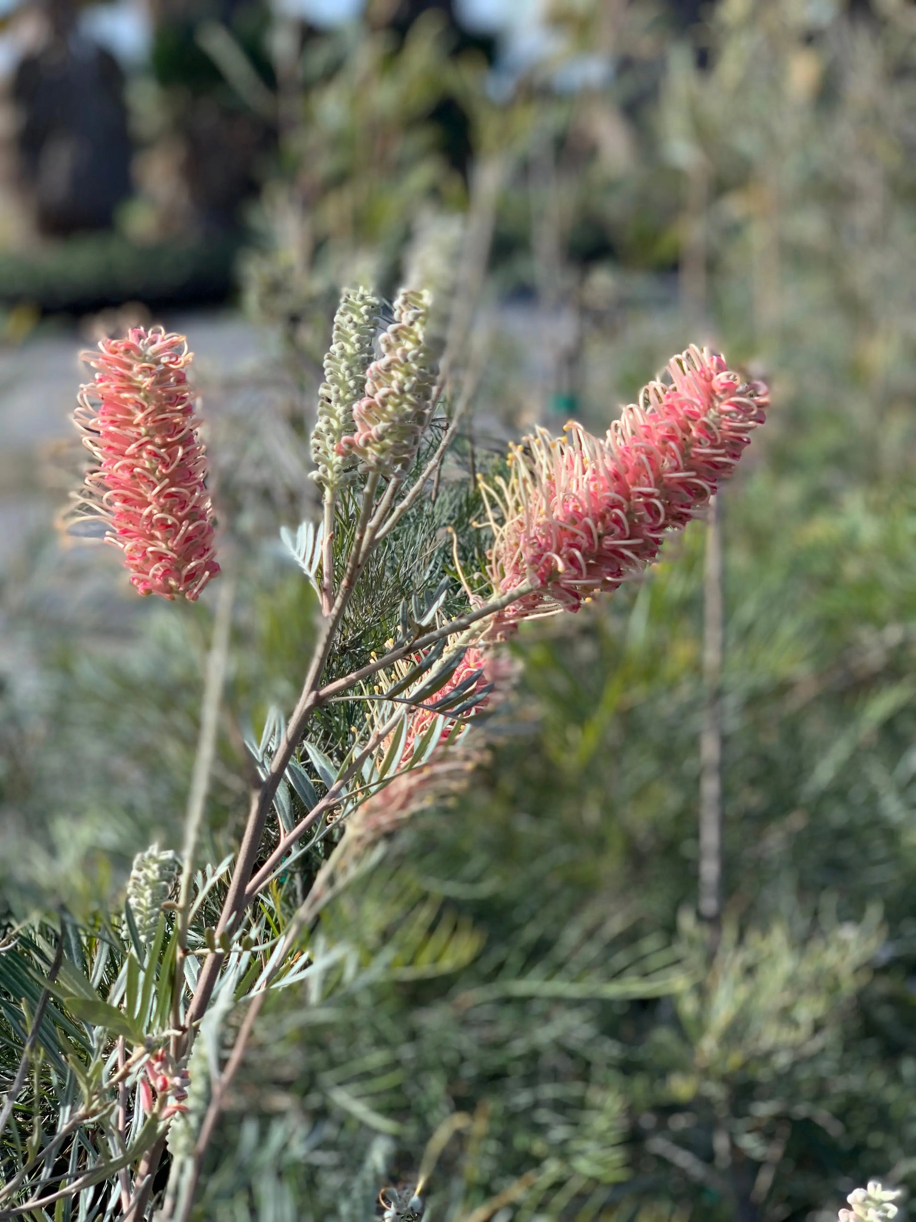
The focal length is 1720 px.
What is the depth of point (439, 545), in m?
0.816
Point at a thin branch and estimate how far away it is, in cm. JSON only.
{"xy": [278, 767], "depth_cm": 74.3}
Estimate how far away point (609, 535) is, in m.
0.707
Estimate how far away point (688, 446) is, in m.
0.694
